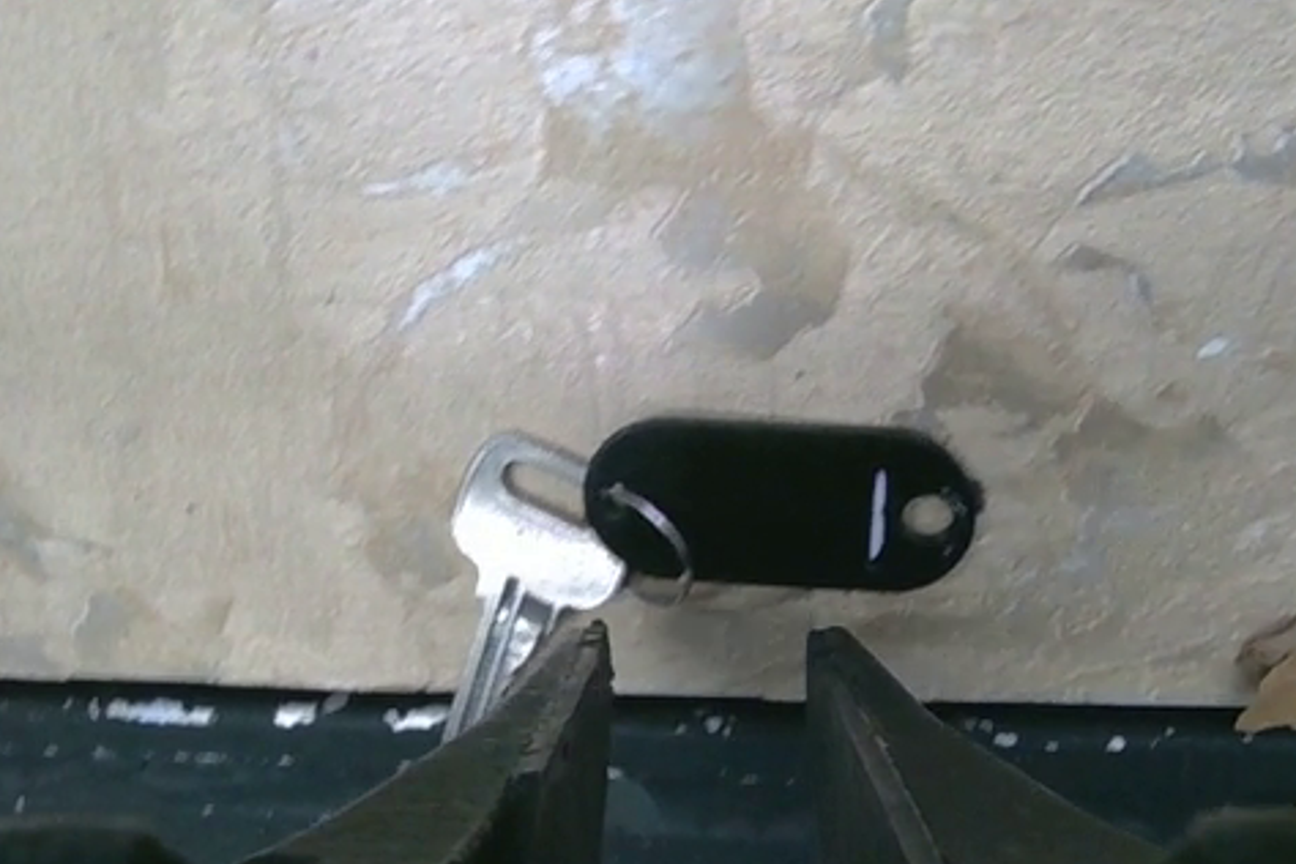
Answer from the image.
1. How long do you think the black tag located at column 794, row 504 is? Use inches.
1.9 in
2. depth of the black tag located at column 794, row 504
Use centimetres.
14.7 cm
